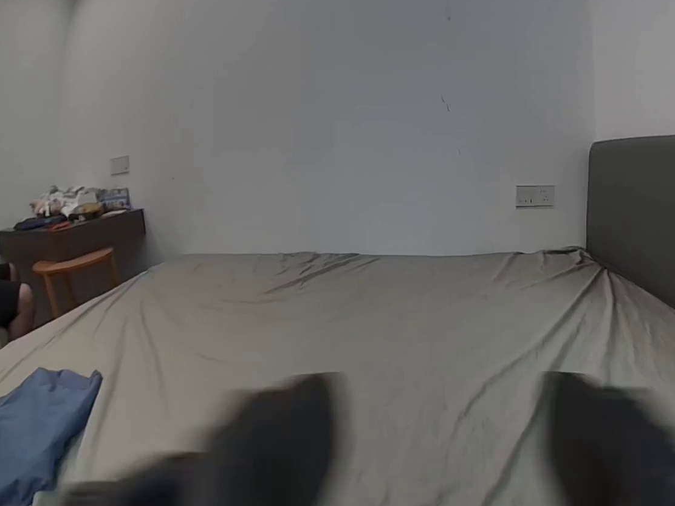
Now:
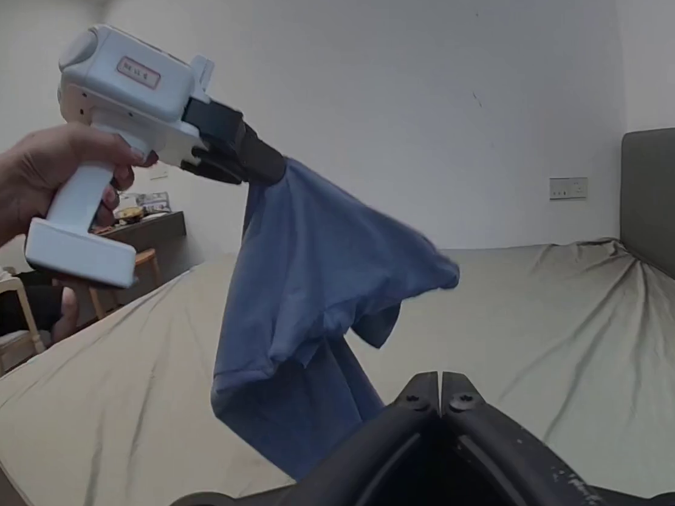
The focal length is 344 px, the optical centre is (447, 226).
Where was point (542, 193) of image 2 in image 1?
[508, 200]
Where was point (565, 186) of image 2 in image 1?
[531, 194]
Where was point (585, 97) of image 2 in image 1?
[554, 105]
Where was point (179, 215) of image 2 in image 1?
[139, 213]
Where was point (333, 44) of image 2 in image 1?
[303, 41]
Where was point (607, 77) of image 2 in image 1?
[578, 86]
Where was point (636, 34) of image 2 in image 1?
[609, 44]
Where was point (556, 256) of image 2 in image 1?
[522, 263]
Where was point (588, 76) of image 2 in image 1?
[558, 85]
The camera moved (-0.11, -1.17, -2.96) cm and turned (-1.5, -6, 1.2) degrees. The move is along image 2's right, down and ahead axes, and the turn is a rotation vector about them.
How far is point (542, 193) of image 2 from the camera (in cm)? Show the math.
Same point in image 1: (508, 200)
Lens distortion: small
With the camera's turn undone = (508, 200) rotated by (1.5, 6, -1.2) degrees = (546, 188)
Parallax in y = 188 - 193 = -5 px, too small to triangulate
Estimated depth ≈ 147.2 cm
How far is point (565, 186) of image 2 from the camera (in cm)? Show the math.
Same point in image 1: (531, 194)
Lens distortion: small
With the camera's turn undone = (531, 194) rotated by (1.5, 6, -1.2) degrees = (570, 182)
Parallax in x = 570 - 565 = 5 px, too small to triangulate
Estimated depth ≈ 146.2 cm
